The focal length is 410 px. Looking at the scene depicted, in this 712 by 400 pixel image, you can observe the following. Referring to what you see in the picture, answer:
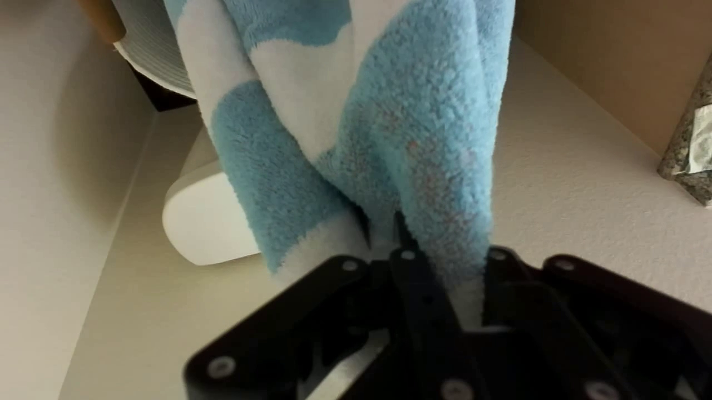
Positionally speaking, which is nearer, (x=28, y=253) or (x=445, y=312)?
(x=445, y=312)

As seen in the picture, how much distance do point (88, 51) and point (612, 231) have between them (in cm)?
124.1

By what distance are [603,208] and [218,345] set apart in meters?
0.825

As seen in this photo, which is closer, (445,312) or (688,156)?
(445,312)

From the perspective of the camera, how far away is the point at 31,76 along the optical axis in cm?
81.2

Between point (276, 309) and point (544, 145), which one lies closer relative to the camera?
point (276, 309)

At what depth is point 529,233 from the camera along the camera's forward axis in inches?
29.59

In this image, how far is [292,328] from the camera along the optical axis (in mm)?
94

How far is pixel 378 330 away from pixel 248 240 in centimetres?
65.1

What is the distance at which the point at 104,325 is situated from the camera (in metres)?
0.778

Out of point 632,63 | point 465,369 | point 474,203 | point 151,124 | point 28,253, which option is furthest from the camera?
point 151,124

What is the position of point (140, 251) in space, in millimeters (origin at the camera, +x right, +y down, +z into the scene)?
(-478, 112, 895)

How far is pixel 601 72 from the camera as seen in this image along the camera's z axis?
0.906 m

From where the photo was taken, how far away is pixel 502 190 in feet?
2.730

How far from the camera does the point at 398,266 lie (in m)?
0.121

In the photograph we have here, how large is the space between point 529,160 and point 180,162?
0.876 m

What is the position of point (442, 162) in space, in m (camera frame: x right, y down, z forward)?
(0.027, -0.012, 0.129)

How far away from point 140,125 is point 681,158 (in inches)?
51.85

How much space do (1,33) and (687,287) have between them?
126.6cm

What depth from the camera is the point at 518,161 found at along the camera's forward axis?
876 mm

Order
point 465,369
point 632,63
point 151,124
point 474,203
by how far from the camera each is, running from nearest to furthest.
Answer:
1. point 465,369
2. point 474,203
3. point 632,63
4. point 151,124

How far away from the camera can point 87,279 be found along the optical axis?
83.6cm

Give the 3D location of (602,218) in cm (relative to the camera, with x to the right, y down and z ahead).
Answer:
(44.4, 3.1, 74.2)
